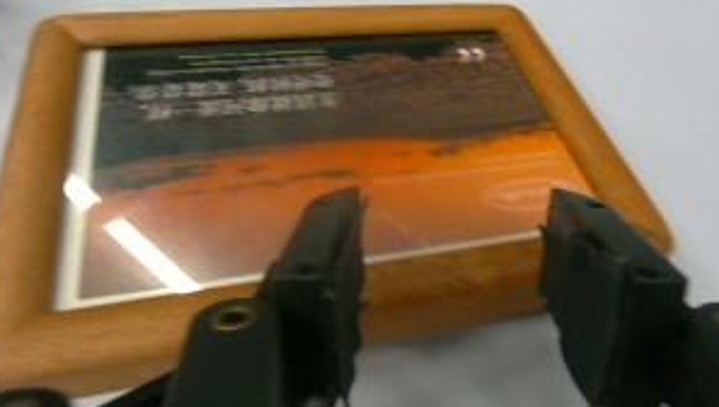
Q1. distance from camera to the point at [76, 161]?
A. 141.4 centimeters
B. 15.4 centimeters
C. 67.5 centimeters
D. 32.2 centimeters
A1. B.

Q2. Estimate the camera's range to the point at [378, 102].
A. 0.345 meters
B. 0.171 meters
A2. B.

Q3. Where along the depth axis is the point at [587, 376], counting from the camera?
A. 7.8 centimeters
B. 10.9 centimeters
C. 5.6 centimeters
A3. A.

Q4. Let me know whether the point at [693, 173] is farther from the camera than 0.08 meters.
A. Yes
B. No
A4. A.

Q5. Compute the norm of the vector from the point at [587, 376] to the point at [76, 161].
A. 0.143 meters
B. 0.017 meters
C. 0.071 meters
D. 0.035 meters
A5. A.

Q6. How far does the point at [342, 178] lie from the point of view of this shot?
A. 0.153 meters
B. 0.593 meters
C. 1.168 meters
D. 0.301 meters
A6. A.

